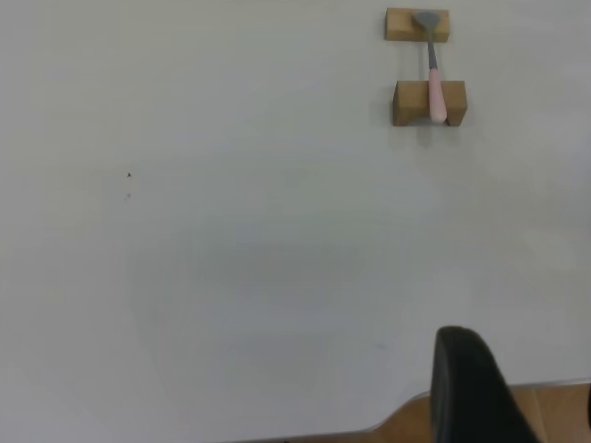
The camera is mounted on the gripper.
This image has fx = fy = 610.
What's the spatial distance between pixel (79, 178) and pixel (12, 311) in cm? Digits only. Answer: 12.6
Farther one, pixel (472, 153) or pixel (547, 421)? Answer: pixel (547, 421)
If I'm looking through this camera, how far away is the spoon in cm? Digits only. Answer: 53.4
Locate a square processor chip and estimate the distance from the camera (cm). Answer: not in this picture
